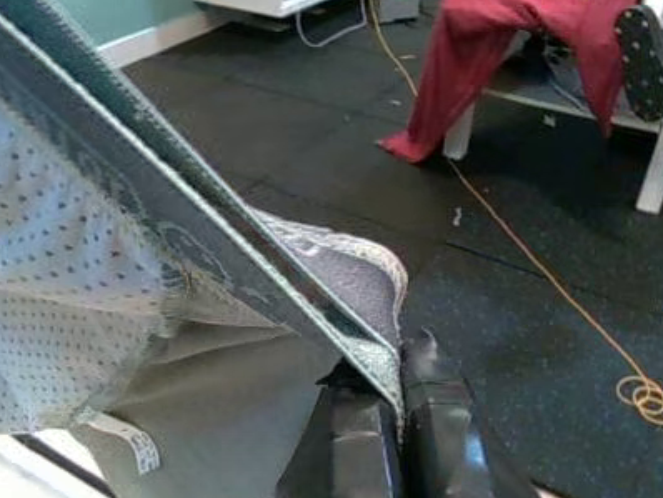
[INFO] the point at (403, 418) range from camera: 3.1 in.
[INFO] closest to lens, the point at (325, 415) or the point at (585, 388): The point at (325, 415).
[INFO] camera range to the point at (643, 14): 40.0 in.
[INFO] deeper of the point at (507, 39) and the point at (388, 443): The point at (507, 39).
